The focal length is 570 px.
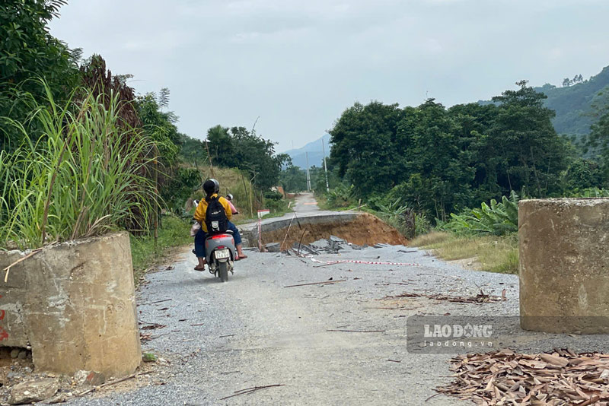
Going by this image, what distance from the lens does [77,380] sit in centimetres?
414

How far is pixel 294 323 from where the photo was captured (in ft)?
20.6

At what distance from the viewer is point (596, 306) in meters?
4.80

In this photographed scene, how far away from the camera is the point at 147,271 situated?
11914 mm

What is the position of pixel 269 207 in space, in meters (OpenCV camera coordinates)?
(-2.83, 0.40, 45.75)

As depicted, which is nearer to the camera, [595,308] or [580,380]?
[580,380]

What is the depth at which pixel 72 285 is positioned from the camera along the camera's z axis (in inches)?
161

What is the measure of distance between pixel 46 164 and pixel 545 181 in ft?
144

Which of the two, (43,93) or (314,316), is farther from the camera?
(43,93)

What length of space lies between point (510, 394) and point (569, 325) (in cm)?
160

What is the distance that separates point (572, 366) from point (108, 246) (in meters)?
3.41

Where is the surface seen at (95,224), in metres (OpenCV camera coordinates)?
(-1.61, 0.17, 4.41)

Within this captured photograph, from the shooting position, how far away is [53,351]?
412 centimetres

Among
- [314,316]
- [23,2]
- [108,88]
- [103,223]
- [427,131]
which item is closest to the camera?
[103,223]

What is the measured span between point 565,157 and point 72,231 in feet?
153

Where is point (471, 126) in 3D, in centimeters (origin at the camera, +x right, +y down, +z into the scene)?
(1327, -608, 4541)

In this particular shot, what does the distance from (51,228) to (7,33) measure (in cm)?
481

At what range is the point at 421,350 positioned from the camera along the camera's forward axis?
480 centimetres

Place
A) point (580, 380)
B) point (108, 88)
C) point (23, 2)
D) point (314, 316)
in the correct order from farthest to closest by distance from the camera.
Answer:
point (108, 88), point (23, 2), point (314, 316), point (580, 380)

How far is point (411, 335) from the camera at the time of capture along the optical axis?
5.31 m

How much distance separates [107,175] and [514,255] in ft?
28.3

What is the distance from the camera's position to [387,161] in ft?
157

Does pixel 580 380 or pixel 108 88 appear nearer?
pixel 580 380
